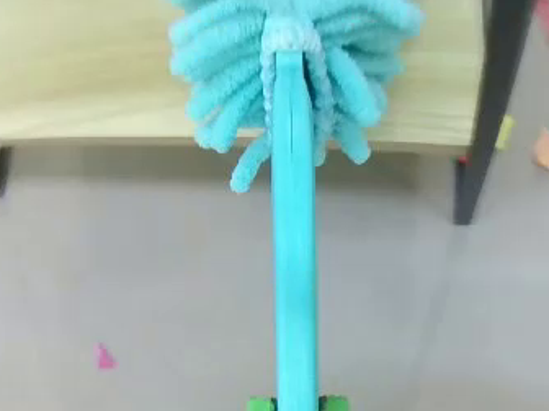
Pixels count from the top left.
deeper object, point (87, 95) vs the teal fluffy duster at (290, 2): Point (87, 95).
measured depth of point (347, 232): 0.413 m.
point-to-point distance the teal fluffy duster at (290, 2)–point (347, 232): 0.284 m.
